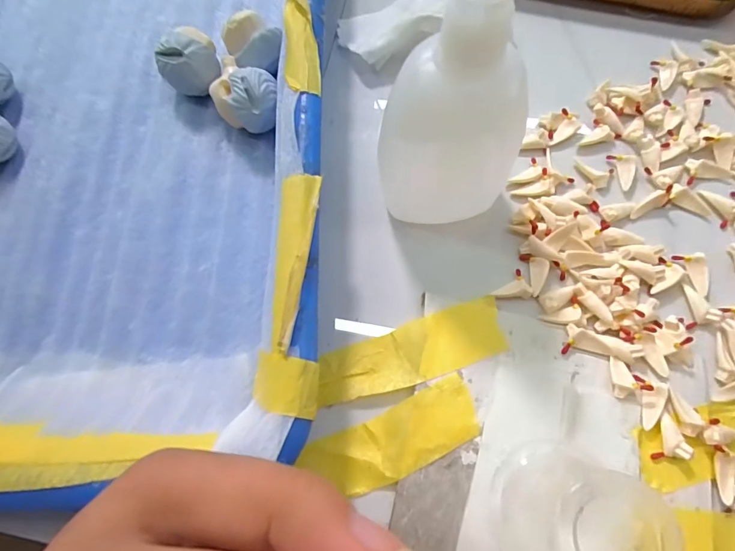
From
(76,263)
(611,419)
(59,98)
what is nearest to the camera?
(611,419)

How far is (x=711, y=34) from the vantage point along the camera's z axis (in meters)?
0.199

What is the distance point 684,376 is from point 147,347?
0.593 ft

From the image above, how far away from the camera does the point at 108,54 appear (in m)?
0.184

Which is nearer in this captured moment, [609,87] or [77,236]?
[77,236]

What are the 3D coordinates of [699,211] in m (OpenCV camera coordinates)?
(0.127, -0.024, 0.161)

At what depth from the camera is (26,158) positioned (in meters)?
0.168

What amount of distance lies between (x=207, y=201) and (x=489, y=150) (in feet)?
0.349

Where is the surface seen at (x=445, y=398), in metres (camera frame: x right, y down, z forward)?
(0.025, 0.040, 0.136)

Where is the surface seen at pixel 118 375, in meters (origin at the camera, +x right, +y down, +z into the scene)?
(-0.083, 0.033, 0.140)

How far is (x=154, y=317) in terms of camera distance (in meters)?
0.149

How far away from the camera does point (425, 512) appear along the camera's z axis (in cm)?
12.7

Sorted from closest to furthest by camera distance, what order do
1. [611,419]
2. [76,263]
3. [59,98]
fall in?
[611,419]
[76,263]
[59,98]

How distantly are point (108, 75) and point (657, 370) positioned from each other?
23.9cm

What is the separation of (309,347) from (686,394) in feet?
0.402

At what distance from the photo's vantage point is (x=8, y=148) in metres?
0.165

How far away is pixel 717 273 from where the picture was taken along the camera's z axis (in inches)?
6.08

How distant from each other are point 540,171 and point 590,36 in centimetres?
8.4

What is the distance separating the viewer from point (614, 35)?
0.194 m

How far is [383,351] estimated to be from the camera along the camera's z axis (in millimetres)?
145

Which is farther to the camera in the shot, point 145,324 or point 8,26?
point 8,26

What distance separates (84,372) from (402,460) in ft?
0.356

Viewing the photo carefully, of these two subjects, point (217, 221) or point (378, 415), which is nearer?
point (378, 415)
